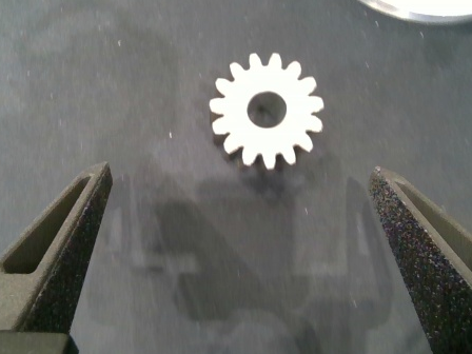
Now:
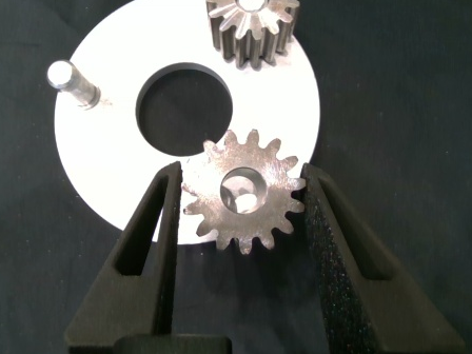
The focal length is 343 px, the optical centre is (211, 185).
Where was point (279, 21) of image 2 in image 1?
out of view
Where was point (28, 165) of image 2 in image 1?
out of view
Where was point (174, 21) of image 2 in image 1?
out of view
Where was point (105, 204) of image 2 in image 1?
out of view
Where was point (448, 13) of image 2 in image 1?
out of view
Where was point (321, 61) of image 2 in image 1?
out of view
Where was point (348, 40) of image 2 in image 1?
out of view
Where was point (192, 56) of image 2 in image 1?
out of view
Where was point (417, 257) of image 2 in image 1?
out of view
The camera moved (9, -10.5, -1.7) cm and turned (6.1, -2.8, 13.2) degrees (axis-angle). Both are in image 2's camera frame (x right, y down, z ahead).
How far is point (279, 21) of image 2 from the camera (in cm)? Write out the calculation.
In image 1: out of view, so can't triangulate
Depth ≈ 15.1 cm
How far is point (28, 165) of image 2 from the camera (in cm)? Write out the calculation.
In image 1: out of view, so can't triangulate
Depth ≈ 18.5 cm
